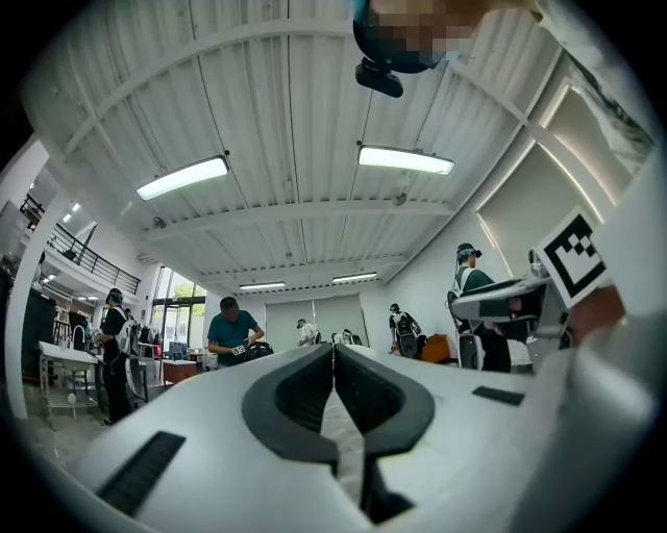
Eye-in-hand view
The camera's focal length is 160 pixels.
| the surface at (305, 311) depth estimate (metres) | 4.92 |
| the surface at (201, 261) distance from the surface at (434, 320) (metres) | 5.65 |
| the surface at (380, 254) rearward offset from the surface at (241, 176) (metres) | 2.40 |
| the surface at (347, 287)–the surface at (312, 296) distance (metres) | 1.22 |
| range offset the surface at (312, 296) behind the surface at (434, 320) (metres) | 1.72 |
